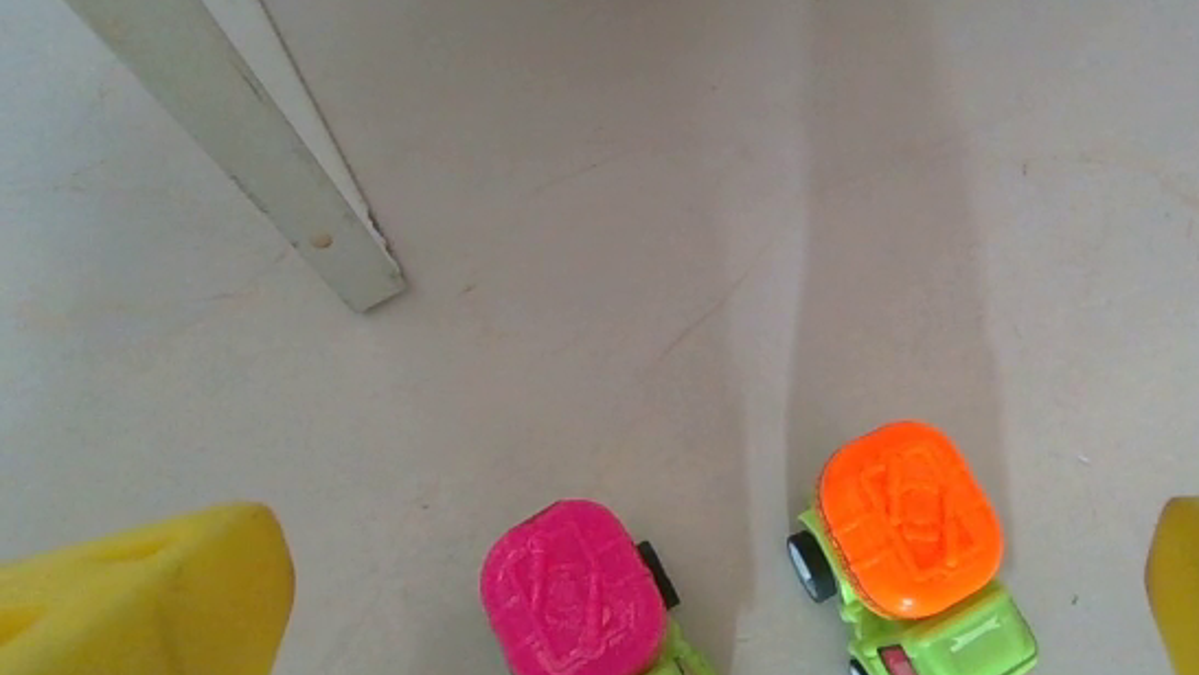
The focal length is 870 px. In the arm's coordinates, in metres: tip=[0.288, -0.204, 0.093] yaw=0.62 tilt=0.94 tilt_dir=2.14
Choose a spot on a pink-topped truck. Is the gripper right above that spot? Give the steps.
Pink-topped truck: at (575, 603)
Where the gripper would land: (686, 602)
Gap right in the picture ≈ -0.018 m
Gap up in the picture ≈ -0.002 m
Picture right, in the arm's axes = (cos(yaw), sin(yaw)) = (cos(0.62), sin(0.62)) = (0.814, 0.581)
Picture up, in the arm's axes = (-sin(yaw), cos(yaw)) = (-0.581, 0.814)
Move = gap right * picture right + gap up * picture up = -0.018 * (0.814, 0.581) + (-0.002) * (-0.581, 0.814) = (-0.013, -0.012) m
New position = tip + move = (0.288, -0.204) + (-0.013, -0.012) = (0.275, -0.216) m
Distance to move = sqrt((-0.013)^2 + (-0.012)^2) = 0.018 m
Lined up (within 0.02 m)? 0.018 < 0.02, so yes
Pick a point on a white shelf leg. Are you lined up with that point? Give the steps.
White shelf leg: at (198, 73)
Where the gripper would land: (686, 602)
Gap right in the picture ≈ -0.068 m
Gap up in the picture ≈ 0.057 m
Picture right, in the arm's axes = (cos(yaw), sin(yaw)) = (cos(0.62), sin(0.62)) = (0.814, 0.581)
Picture up, in the arm's axes = (-sin(yaw), cos(yaw)) = (-0.581, 0.814)
Move = gap right * picture right + gap up * picture up = -0.068 * (0.814, 0.581) + 0.057 * (-0.581, 0.814) = (-0.088, 0.007) m
New position = tip + move = (0.288, -0.204) + (-0.088, 0.007) = (0.200, -0.197) m
Distance to move = sqrt((-0.088)^2 + 0.007^2) = 0.088 m
Lined up (within 0.02 m)? 0.088 >= 0.02, so no
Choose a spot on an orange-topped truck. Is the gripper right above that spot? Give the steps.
Orange-topped truck: at (910, 524)
Where the gripper would land: (686, 602)
Gap right in the picture ≈ 0.035 m
Gap up in the picture ≈ 0.009 m
Picture right, in the arm's axes = (cos(yaw), sin(yaw)) = (cos(0.62), sin(0.62)) = (0.814, 0.581)
Picture up, in the arm's axes = (-sin(yaw), cos(yaw)) = (-0.581, 0.814)
Move = gap right * picture right + gap up * picture up = 0.035 * (0.814, 0.581) + 0.009 * (-0.581, 0.814) = (0.023, 0.028) m
New position = tip + move = (0.288, -0.204) + (0.023, 0.028) = (0.311, -0.176) m
Distance to move = sqrt(0.023^2 + 0.028^2) = 0.036 m
Lined up (within 0.02 m)? 0.036 >= 0.02, so no
